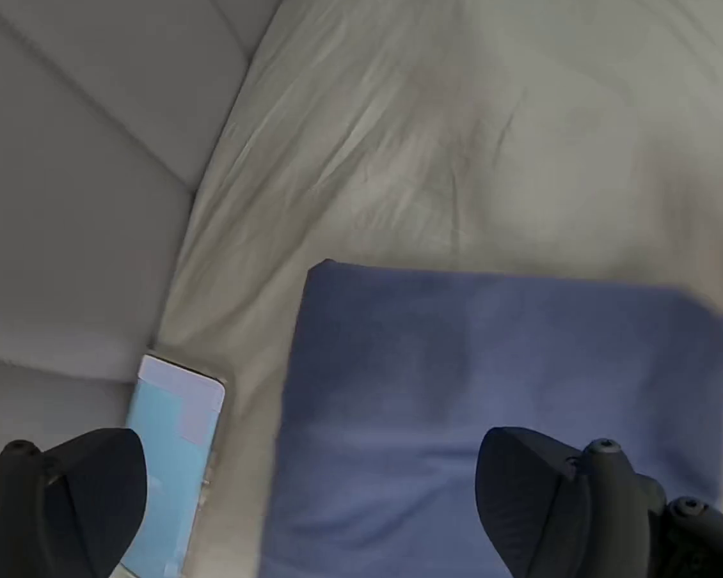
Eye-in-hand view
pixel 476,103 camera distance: 23.2 cm
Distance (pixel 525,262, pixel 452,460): 11.2 cm
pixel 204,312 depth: 23.0 cm
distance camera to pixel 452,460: 16.2 cm
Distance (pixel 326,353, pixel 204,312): 10.1 cm
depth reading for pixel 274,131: 26.8 cm
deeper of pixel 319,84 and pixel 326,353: Pixel 319,84
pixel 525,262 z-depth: 19.3 cm
